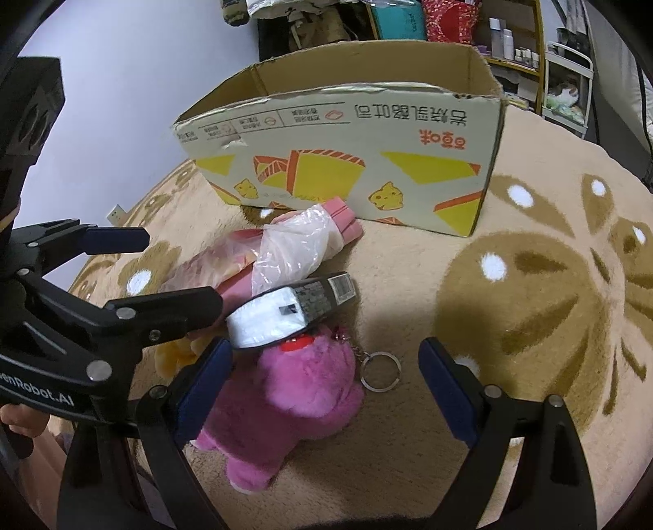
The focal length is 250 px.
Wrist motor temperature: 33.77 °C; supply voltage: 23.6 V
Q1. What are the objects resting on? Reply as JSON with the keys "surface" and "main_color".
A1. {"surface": "fabric cover", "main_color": "beige"}

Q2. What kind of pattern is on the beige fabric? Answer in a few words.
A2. Brown flowers and leaves

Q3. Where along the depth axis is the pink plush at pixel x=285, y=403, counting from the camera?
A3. roughly 10.6 cm

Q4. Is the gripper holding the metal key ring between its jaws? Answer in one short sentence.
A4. No, the gripper is not holding the key ring.

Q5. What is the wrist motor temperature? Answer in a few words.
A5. 33.77 °C

